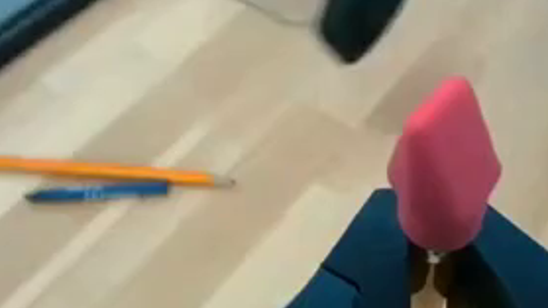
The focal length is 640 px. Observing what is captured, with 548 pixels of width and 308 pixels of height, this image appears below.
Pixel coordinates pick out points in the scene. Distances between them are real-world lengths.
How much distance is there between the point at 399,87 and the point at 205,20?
165 mm

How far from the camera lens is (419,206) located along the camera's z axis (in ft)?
0.269

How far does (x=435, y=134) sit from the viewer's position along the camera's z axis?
0.078 m

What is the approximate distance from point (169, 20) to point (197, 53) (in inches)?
1.76

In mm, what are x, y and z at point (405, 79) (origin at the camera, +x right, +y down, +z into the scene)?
(98, -55, 462)

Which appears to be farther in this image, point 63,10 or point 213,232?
point 63,10

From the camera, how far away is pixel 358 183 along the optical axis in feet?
1.366

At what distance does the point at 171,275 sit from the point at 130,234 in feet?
0.131

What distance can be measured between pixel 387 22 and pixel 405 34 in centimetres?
39.9

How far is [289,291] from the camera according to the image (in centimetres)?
37.9

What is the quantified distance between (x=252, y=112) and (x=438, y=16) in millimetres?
172

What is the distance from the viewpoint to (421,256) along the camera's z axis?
0.085 meters

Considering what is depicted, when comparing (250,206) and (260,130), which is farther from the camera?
(260,130)

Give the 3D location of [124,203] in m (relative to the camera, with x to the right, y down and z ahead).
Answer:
(-0.092, 0.030, 0.425)

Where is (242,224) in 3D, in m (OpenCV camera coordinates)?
(-0.017, 0.043, 0.407)

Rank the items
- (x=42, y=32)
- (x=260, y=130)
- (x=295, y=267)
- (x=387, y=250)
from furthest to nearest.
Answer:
(x=42, y=32)
(x=260, y=130)
(x=295, y=267)
(x=387, y=250)

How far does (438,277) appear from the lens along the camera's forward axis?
0.090m

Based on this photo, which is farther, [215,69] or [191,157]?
[215,69]

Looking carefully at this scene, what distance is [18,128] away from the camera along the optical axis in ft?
1.527

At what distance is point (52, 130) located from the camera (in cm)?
46.3

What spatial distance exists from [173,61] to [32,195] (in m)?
0.136

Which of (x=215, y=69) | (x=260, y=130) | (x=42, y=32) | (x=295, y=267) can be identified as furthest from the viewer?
(x=42, y=32)

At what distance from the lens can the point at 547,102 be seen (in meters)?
0.438
